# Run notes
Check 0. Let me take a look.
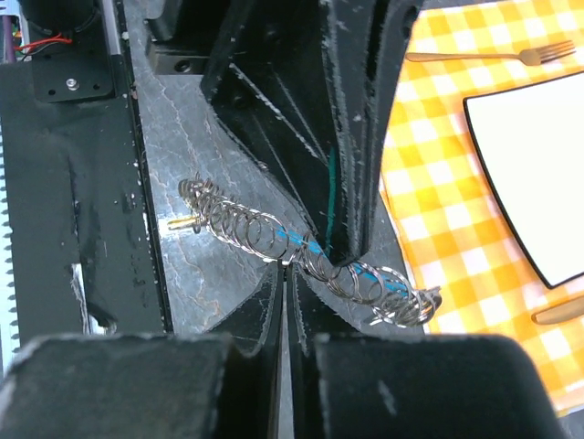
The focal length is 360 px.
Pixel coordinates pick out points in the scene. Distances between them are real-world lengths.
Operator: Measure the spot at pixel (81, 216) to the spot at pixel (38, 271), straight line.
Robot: About 57 mm
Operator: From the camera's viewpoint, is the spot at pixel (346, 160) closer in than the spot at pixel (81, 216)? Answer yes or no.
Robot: Yes
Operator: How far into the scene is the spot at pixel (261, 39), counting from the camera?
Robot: About 116 mm
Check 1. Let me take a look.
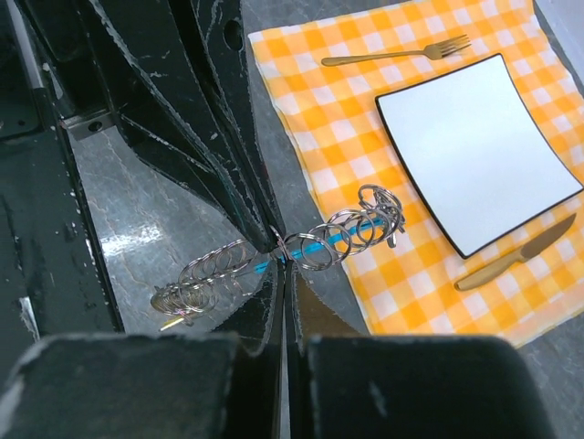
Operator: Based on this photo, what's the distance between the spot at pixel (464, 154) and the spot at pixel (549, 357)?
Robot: About 259 mm
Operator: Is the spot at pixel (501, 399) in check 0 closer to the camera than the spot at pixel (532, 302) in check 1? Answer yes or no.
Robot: Yes
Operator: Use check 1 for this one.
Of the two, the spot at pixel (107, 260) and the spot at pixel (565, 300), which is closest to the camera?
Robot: The spot at pixel (107, 260)
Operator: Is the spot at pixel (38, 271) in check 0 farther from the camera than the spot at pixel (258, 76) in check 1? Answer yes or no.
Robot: No
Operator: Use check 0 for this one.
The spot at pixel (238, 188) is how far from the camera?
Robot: About 351 mm
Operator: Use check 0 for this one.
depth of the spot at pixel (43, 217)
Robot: About 316 mm
